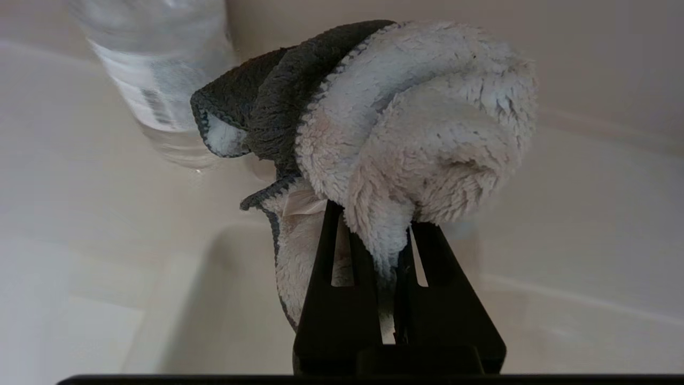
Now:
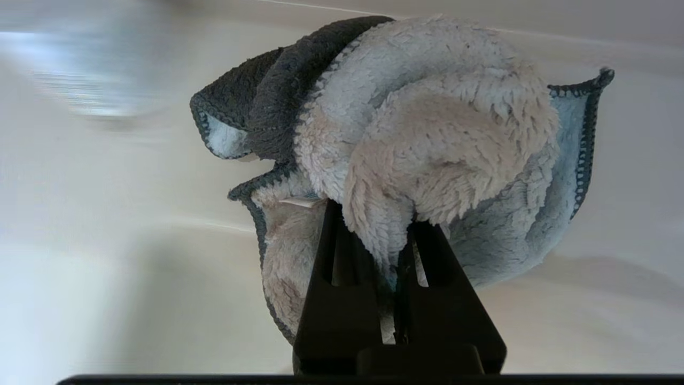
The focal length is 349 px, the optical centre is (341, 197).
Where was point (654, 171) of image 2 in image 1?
[596, 218]
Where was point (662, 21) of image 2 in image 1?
[592, 116]
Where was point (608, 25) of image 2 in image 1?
[558, 114]
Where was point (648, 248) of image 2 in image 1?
[597, 273]
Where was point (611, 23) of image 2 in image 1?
[560, 113]
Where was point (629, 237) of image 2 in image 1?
[584, 265]
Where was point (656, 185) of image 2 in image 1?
[598, 228]
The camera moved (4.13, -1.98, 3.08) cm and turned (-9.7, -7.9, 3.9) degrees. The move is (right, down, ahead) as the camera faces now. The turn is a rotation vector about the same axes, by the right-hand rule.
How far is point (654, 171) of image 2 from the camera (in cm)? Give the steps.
Match in image 1: (596, 218)
Lens distortion: small
Corrected for the turn = (596, 218) rotated by (9.7, 7.9, -3.9) degrees = (680, 136)
Parallax in y = 136 − 171 = -35 px
Pixels from centre = 136 − 197 = -61 px
Depth = (focal length × move down − pixels from centre × move ahead) / parallax = (349 × (-1.98) − (-61) × 3.08) / (-35) = (-691.02 − (-187.88)) / (-35) = -503.14 / (-35) = 14.4 cm
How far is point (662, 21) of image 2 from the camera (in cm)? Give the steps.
Match in image 1: (592, 116)
Lens distortion: small
Corrected for the turn = (592, 116) rotated by (9.7, 7.9, -3.9) degrees = (685, 13)
Parallax in x = 685 − 662 = 23 px
Pixels from centre = 685 − 341 = 344 px
Depth = (focal length × move right − pixels from centre × move ahead) / parallax = (349 × 4.13 − 344 × 3.08) / 23 = (1441.37 − 1059.52) / 23 = 381.85 / 23 = 16.6 cm
